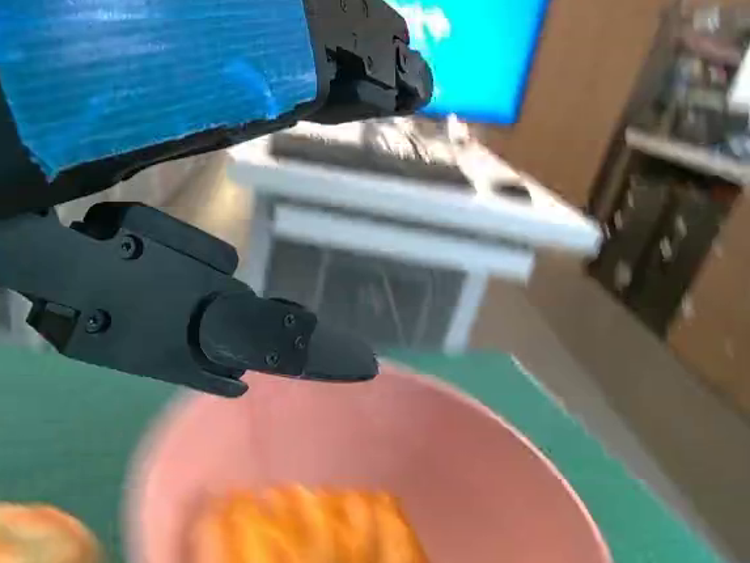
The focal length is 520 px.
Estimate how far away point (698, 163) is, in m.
2.473
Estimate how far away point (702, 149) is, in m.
2.533
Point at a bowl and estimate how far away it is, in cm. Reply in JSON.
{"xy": [462, 444], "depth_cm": 29.5}
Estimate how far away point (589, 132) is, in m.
3.140
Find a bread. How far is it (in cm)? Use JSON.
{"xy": [297, 524], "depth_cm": 22.0}
